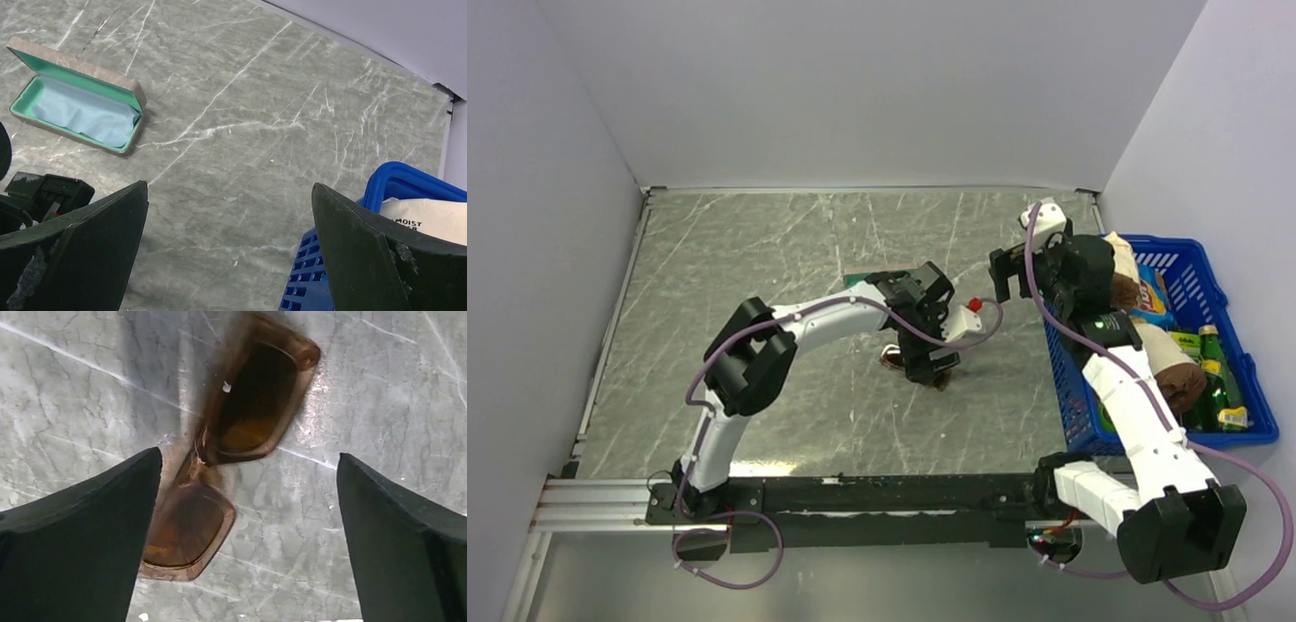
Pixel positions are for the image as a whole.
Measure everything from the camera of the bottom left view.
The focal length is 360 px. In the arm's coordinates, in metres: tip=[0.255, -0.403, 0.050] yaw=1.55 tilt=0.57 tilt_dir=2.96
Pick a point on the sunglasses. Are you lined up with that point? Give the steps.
Sunglasses: pixel (247, 416)
Spot straight below the gripper: (244, 429)
Offset right in the image: about 0.001 m
Offset up in the image: about 0.007 m
Image right, in the arm's axes = (cos(yaw), sin(yaw)) = (cos(1.55), sin(1.55)) = (0.021, 1.000)
Image up, in the arm's axes = (-sin(yaw), cos(yaw)) = (-1.000, 0.021)
Move = offset right * image right + offset up * image up = 0.001 * (0.021, 1.000) + 0.007 * (-1.000, 0.021) = (-0.007, 0.001) m
New position = tip + move = (0.255, -0.403) + (-0.007, 0.001) = (0.248, -0.402) m
Length of the move = sqrt((-0.007)^2 + 0.001^2) = 0.007 m
Lined up (within 0.02 m)? 0.007 < 0.02, so yes
